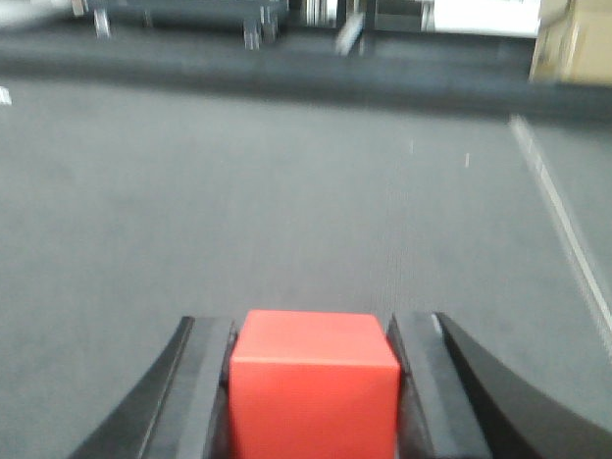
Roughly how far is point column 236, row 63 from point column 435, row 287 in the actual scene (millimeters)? About 653 mm.
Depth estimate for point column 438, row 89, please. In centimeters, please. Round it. 90 cm from the camera.
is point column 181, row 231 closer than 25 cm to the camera nope
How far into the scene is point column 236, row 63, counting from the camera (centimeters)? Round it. Roughly 95 cm from the viewpoint.
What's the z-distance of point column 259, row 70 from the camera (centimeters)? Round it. 95 cm from the camera.
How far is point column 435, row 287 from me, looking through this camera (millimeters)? The camera is 501 mm from point column 435, row 287.
